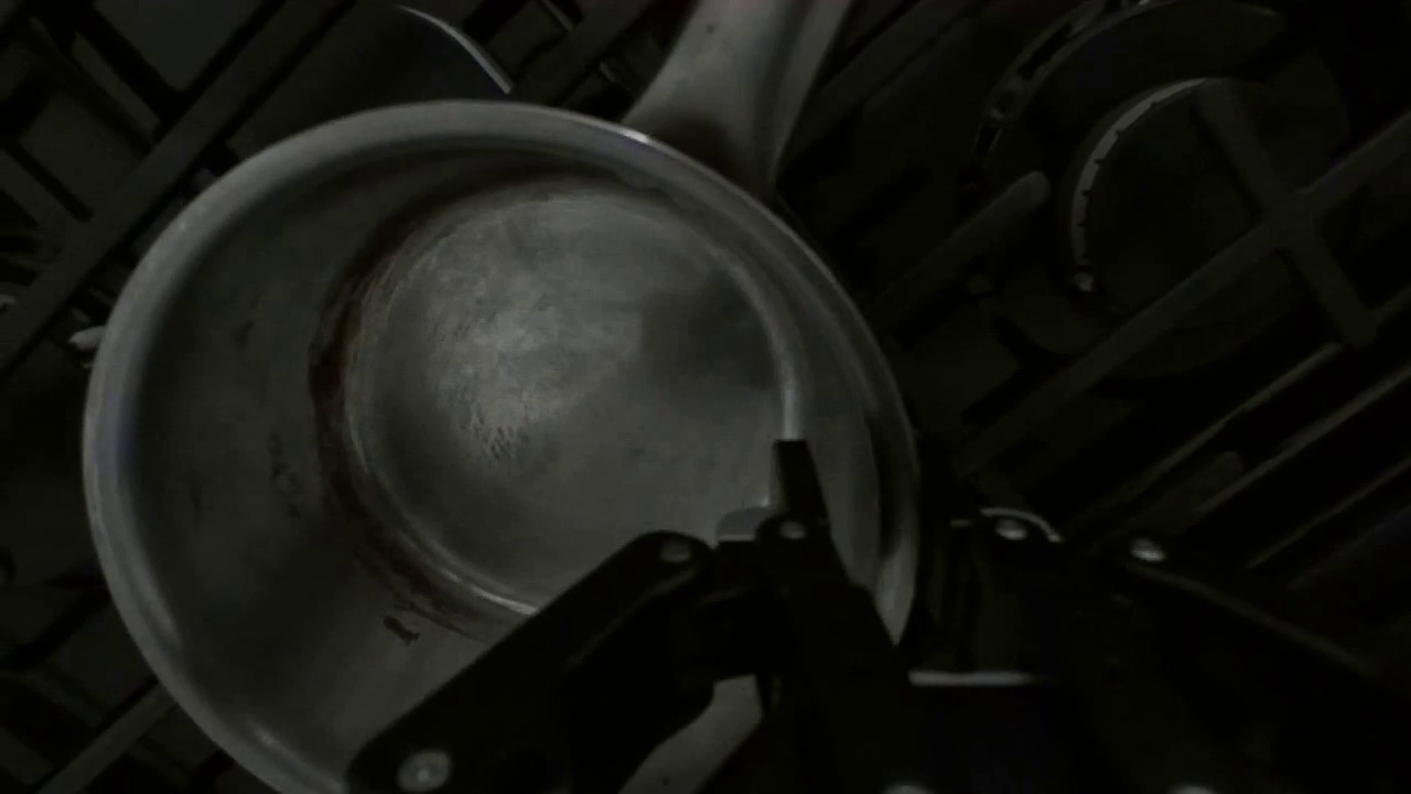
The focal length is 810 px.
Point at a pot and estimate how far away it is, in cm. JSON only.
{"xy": [482, 332], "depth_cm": 20.7}
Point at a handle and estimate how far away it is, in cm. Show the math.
Position in the image: (728, 92)
Endpoints: (676, 45), (803, 98)
Size in the image = sqrt((803 - 676)^2 + (98 - 45)^2) = 138 px
Real size: about 3.1 cm
Distance from the camera = focal length * real size / size in the image = 810 * 3.1 / 138 = 18.2 cm
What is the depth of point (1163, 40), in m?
0.251
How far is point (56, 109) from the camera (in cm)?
23.4
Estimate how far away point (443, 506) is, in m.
0.221
